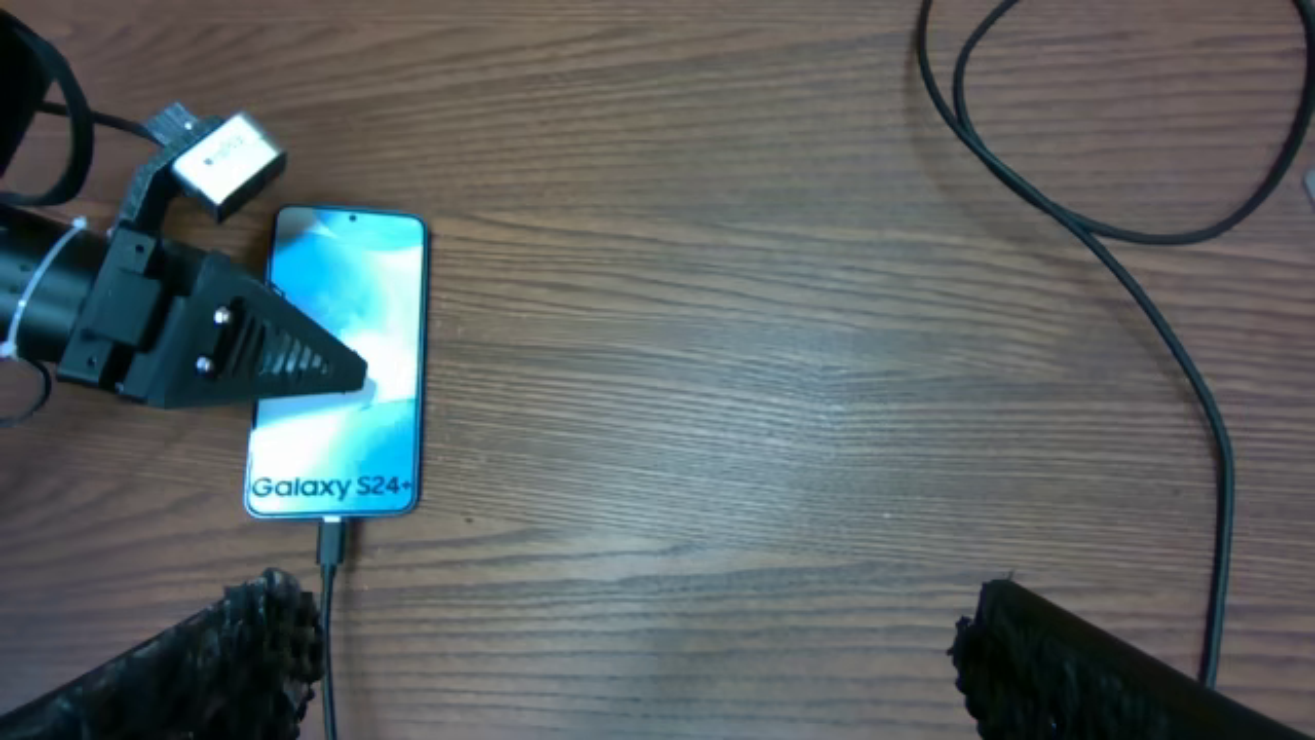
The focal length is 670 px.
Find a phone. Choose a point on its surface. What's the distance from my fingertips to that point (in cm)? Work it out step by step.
Where the fingertips would meet: pixel (650, 611), depth ≈ 9.5 cm
Phone: pixel (335, 440), depth ≈ 32.8 cm
Ahead = object depth - fingertip depth = 32.8 - 9.5 = 23.3 cm
Right of the fingertips ≈ -15.6 cm
Down from the fingertips ≈ 0.2 cm
Straight-line distance = √(ahead² + right² + down²) = √(23.3² + (-15.6)² + 0.2²) = 28.0 cm
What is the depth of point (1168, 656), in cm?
28.3
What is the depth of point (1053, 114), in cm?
34.2
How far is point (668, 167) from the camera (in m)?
0.359
